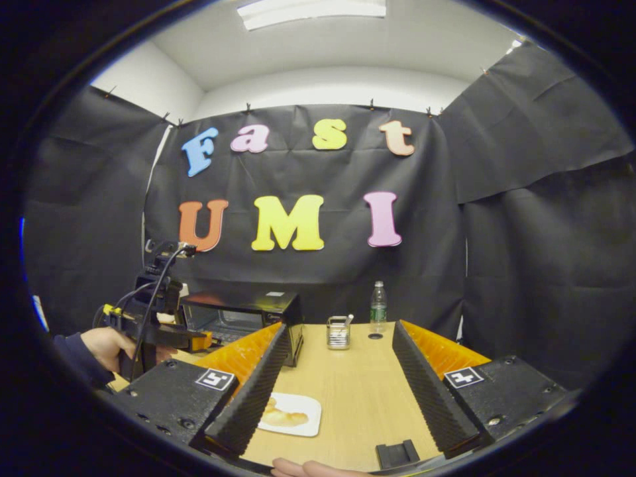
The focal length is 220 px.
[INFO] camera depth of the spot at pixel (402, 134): 103.9 cm
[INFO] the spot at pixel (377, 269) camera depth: 94.5 cm
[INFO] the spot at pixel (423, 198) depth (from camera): 97.8 cm
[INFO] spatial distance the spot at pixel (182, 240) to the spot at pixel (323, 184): 86.4 cm
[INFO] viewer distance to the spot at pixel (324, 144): 107.9 cm
